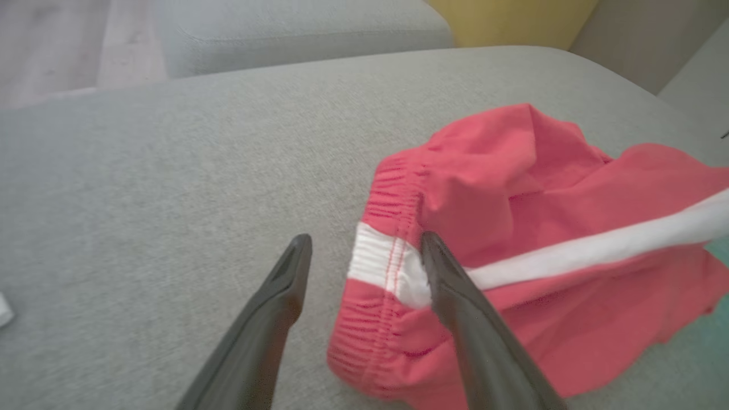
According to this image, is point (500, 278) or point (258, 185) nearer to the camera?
point (500, 278)

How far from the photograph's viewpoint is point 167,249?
5.41 inches

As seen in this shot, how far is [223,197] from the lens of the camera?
161 millimetres

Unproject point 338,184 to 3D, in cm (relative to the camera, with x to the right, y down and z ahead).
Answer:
(-1.6, -2.1, 17.7)

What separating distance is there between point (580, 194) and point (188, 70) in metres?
0.515

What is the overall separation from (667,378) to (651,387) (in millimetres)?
15

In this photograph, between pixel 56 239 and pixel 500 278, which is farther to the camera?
pixel 56 239

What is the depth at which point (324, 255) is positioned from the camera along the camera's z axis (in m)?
0.146

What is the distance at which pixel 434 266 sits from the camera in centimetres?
8.7

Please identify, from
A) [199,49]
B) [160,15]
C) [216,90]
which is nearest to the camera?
[216,90]

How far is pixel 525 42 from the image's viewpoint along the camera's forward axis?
1.972 ft

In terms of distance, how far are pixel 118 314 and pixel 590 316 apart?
0.689ft

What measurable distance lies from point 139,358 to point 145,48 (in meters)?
1.352

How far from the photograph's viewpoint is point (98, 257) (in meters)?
0.130

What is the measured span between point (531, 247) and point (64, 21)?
1.863 meters

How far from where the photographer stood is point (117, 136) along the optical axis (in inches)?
7.35

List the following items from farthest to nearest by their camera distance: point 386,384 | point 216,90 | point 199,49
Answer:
point 199,49, point 216,90, point 386,384

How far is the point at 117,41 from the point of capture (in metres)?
1.016

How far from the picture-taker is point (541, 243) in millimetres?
122

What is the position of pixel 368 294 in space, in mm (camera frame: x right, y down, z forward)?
(1, 27, 96)

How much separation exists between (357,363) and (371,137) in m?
0.161

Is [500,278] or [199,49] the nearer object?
[500,278]

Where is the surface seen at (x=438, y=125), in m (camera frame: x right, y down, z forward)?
(0.062, -0.077, 0.232)
